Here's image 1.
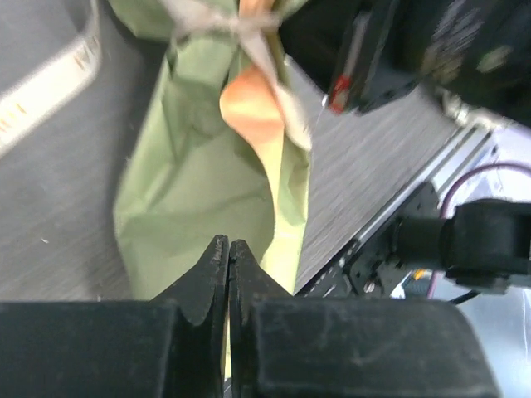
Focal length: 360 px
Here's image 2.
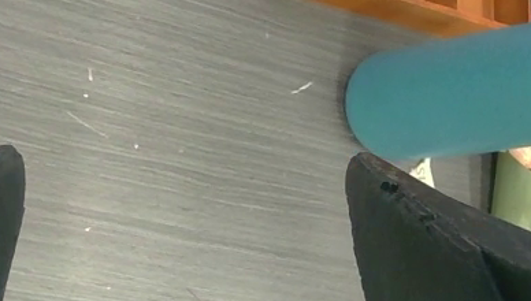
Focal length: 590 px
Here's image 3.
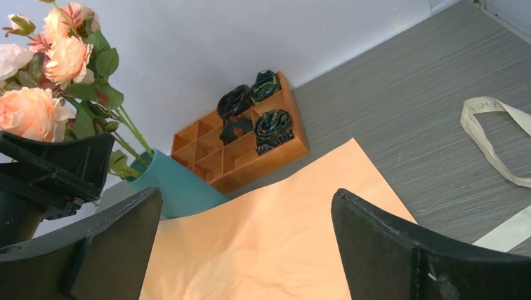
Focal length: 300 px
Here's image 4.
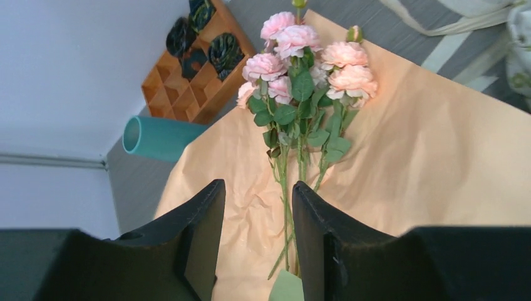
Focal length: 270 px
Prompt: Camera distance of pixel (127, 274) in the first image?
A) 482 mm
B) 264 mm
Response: B) 264 mm

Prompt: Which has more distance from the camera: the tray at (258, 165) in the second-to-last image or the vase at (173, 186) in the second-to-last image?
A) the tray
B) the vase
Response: A) the tray

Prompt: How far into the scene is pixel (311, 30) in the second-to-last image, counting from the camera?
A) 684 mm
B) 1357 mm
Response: A) 684 mm

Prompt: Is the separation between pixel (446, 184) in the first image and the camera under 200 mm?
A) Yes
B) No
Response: B) No

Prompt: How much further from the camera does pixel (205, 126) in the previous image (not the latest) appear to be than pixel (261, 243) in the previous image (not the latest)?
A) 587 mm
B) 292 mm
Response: B) 292 mm

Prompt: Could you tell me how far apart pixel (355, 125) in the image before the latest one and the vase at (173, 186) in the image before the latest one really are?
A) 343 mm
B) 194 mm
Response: A) 343 mm

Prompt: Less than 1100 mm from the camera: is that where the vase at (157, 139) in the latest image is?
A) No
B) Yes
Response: B) Yes

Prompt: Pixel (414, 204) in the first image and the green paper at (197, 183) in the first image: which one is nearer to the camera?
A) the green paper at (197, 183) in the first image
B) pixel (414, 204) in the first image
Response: A) the green paper at (197, 183) in the first image

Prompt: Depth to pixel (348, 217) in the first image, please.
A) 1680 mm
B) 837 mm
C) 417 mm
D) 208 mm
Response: C) 417 mm

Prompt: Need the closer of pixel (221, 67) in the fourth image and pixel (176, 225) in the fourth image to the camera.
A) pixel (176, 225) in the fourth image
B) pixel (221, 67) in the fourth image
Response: A) pixel (176, 225) in the fourth image

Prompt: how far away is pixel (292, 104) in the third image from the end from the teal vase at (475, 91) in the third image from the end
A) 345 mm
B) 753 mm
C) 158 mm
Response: C) 158 mm

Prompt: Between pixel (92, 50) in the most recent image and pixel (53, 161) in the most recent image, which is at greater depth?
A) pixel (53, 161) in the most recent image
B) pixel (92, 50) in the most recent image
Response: A) pixel (53, 161) in the most recent image

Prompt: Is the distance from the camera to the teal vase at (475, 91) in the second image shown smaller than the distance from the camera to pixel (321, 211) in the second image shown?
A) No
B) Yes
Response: B) Yes

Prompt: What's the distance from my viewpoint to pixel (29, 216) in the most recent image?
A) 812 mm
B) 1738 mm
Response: A) 812 mm

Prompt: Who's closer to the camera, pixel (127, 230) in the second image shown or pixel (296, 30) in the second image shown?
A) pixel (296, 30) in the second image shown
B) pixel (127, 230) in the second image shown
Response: B) pixel (127, 230) in the second image shown

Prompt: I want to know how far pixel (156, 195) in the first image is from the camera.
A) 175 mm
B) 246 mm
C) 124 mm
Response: B) 246 mm

